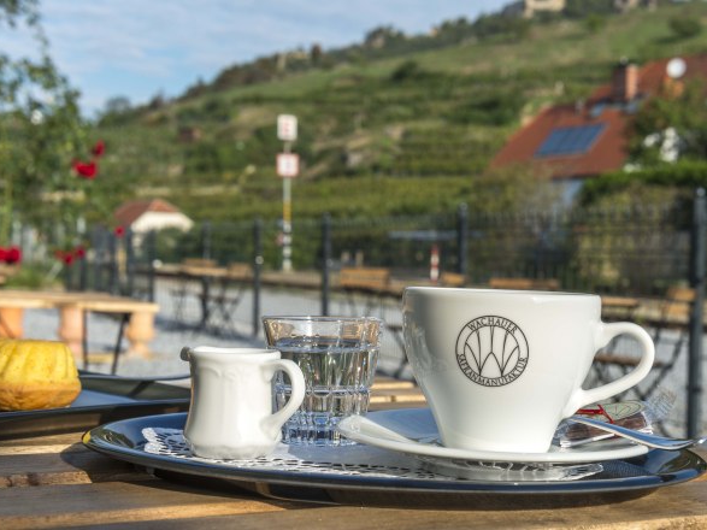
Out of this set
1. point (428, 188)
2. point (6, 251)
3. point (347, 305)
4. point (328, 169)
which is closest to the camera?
point (6, 251)

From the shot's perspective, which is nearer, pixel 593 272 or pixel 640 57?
pixel 593 272

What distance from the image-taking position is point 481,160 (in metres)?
51.8

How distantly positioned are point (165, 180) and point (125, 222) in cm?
1576

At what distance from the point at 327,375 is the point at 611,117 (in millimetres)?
38280

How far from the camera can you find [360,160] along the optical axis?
57.2 m

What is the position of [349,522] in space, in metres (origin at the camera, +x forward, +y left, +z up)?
(0.84, 0.00, -0.20)

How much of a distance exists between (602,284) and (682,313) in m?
2.28

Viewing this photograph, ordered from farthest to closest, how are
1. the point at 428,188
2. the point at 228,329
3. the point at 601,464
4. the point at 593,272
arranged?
the point at 428,188
the point at 228,329
the point at 593,272
the point at 601,464

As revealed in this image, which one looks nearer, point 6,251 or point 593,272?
point 6,251

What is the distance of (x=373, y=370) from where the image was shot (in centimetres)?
124

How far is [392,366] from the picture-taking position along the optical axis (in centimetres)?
1079

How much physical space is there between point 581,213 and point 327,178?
4899 centimetres

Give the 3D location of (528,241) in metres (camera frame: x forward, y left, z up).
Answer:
(9.68, -1.59, 0.21)

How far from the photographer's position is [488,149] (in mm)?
54249

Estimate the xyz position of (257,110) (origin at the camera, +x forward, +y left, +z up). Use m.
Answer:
(78.07, 7.03, 11.30)

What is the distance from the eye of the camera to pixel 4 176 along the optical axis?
10675 mm

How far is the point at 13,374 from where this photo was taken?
1.29 m

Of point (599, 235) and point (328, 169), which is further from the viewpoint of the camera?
point (328, 169)

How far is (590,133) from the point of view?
3738 cm

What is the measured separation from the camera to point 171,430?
1.16m

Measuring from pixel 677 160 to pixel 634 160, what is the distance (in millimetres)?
1184

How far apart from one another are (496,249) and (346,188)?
3963 centimetres
